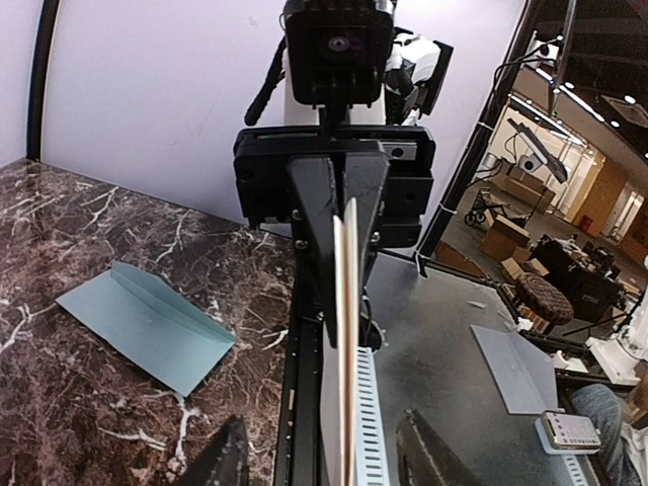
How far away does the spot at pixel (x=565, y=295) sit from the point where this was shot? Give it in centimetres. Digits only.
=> 271.1
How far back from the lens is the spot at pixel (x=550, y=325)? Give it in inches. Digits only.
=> 47.5
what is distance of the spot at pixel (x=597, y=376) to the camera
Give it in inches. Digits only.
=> 22.8
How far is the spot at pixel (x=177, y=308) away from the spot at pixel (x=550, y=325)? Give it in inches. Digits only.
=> 56.4
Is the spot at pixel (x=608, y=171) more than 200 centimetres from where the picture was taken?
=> Yes
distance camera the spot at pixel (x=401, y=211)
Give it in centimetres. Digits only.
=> 18.6
